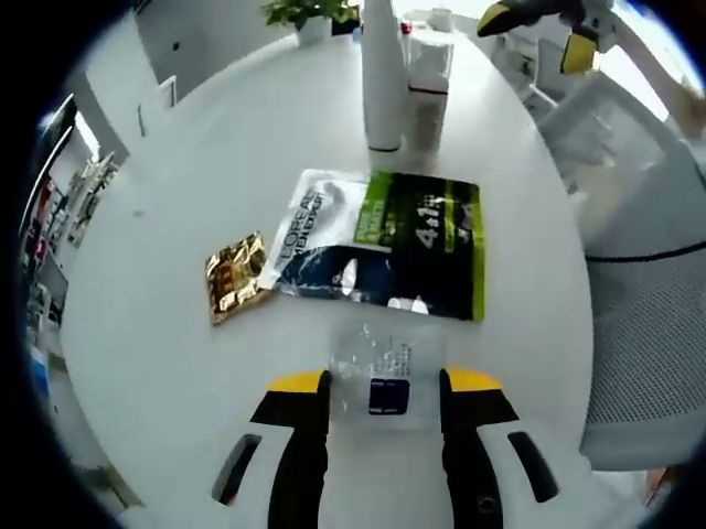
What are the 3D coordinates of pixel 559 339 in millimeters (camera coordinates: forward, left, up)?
(130, -139, -52)

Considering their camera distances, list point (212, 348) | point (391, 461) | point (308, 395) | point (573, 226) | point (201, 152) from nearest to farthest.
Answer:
point (308, 395)
point (391, 461)
point (212, 348)
point (573, 226)
point (201, 152)

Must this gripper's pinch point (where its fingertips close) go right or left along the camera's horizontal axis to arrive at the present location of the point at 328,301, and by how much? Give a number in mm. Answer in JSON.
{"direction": "left", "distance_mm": 29}

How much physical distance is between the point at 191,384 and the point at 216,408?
33mm

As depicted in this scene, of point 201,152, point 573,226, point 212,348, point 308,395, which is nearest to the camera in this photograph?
point 308,395

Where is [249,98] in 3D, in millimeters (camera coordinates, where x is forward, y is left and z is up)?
(315, 247, 339)

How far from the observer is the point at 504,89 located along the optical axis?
289 mm

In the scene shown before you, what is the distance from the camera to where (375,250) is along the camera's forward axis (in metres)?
0.160

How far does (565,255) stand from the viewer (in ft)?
0.510

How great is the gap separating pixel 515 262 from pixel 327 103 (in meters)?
0.308

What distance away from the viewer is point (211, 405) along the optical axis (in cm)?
12.3

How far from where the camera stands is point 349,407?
0.386ft

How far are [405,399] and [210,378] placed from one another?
5.70 inches

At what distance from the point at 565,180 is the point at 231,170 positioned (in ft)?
1.292

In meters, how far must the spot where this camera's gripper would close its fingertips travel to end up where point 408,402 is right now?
0.033

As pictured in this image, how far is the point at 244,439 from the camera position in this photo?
5.1 cm

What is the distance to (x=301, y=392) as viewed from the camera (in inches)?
3.22

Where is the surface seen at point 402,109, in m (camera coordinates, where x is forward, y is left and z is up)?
(0.131, -0.018, 0.110)

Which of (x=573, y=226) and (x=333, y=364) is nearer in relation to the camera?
(x=333, y=364)

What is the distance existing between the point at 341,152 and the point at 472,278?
0.555ft

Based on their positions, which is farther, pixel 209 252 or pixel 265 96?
pixel 265 96

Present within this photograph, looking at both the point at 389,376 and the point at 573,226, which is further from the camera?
the point at 573,226

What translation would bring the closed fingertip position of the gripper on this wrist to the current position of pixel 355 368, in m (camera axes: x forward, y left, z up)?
(0.002, 0.009, -0.006)

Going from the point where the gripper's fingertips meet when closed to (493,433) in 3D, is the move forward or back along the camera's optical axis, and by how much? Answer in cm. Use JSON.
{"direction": "back", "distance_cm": 7.2}

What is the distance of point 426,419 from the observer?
0.378ft

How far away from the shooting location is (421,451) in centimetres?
11.1

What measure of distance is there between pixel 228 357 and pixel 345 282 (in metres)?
0.105
